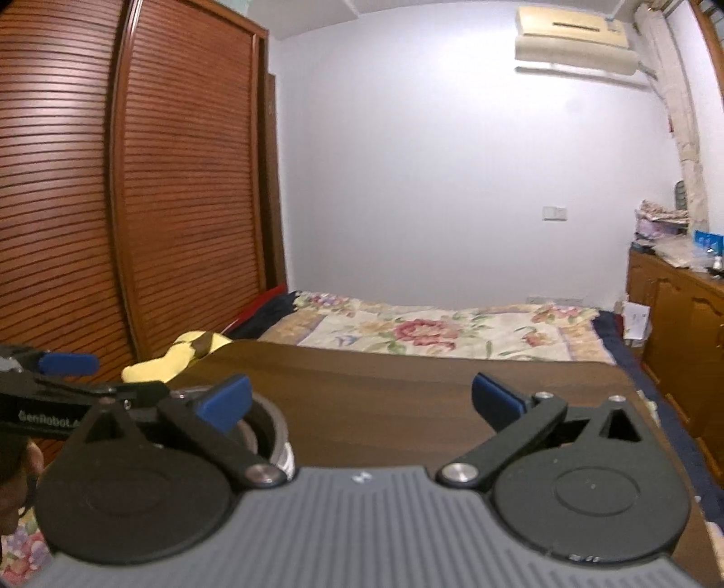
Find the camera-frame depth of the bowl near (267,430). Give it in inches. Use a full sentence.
The bowl near (267,430) has a depth from the camera of 10.2 in.
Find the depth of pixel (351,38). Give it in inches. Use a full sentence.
Pixel (351,38) has a depth from the camera of 76.5 in.
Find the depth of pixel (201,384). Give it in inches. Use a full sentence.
Pixel (201,384) has a depth from the camera of 17.7 in.
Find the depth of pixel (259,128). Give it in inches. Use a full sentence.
Pixel (259,128) has a depth from the camera of 51.6 in.
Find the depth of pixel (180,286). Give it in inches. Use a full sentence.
Pixel (180,286) has a depth from the camera of 39.6 in.
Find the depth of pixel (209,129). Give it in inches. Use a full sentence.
Pixel (209,129) has a depth from the camera of 40.7 in.
